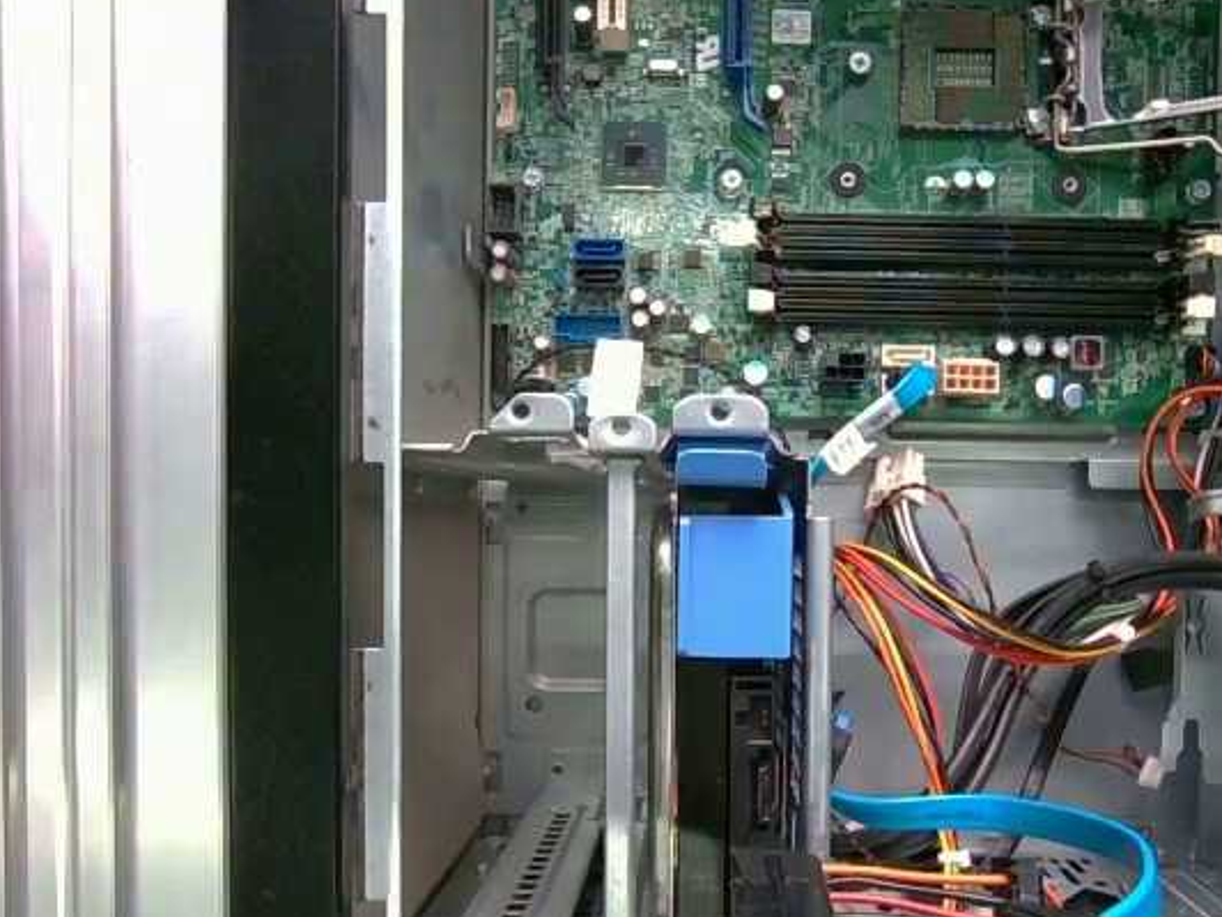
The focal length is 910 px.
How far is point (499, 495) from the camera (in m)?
0.320
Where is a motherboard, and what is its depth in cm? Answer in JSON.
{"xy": [795, 182], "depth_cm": 30.5}
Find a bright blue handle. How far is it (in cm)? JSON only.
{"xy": [1055, 823], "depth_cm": 19.1}
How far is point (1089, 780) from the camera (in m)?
0.326
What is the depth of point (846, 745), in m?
0.305
